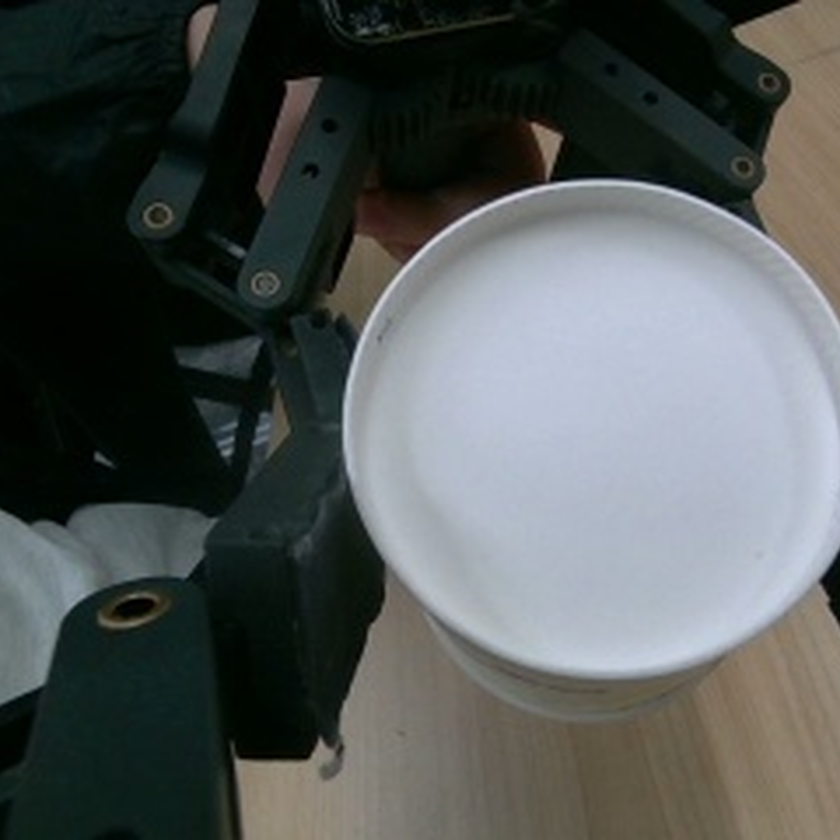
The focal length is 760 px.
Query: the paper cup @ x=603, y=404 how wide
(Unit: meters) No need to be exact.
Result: Approx. 0.06 meters.
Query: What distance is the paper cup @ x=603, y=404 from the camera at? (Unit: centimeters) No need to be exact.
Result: Approx. 8 centimeters.
